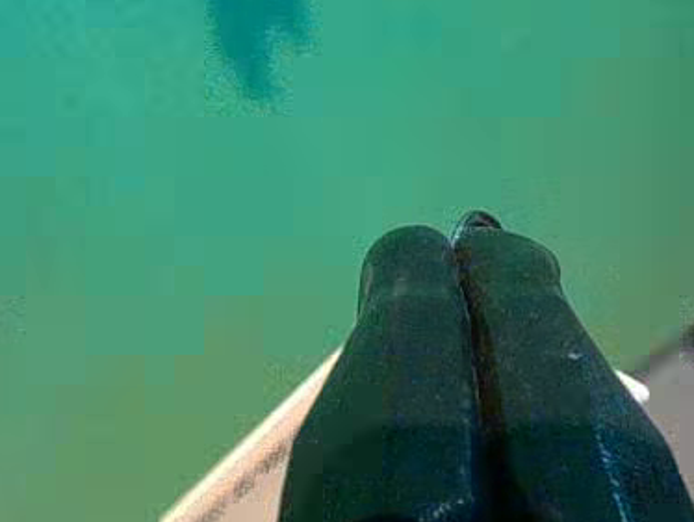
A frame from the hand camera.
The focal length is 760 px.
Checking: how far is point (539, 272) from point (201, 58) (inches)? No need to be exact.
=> 4 inches
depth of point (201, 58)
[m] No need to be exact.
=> 0.16 meters
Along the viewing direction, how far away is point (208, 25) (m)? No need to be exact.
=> 0.16 meters
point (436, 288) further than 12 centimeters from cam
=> no
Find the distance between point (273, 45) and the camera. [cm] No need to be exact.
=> 17 centimeters
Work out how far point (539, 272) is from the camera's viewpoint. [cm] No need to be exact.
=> 8 centimeters
